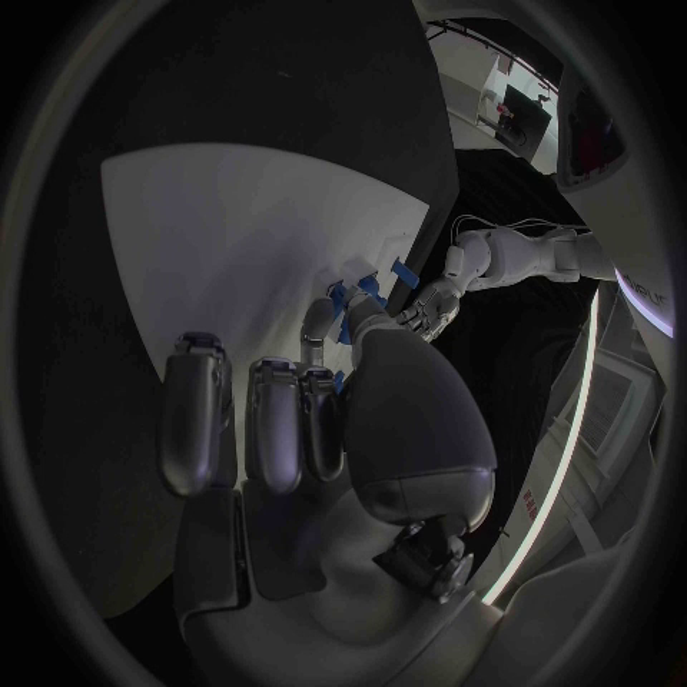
Query: Find the distance between the spot at pixel <384, 252> and the camera. Answer in cm.
Result: 24.5
Query: Find the distance between the spot at pixel <377, 264> and the camera. Answer in cm.
Result: 24.4
Query: Find the distance between the spot at pixel <358, 221> and the camera. Answer in cm.
Result: 15.9
Query: Find the distance between the spot at pixel <265, 238> and the camera. Answer in cm.
Result: 9.6
Query: Find the distance between the spot at pixel <332, 166> and the camera. Answer in cm.
Result: 10.3
Query: Find the distance between the spot at pixel <355, 236> and the camera. Answer in cm.
Result: 17.0
Query: How far is the spot at pixel <265, 238> away from the spot at pixel <332, 166>? Answer in cm.
Result: 5.7
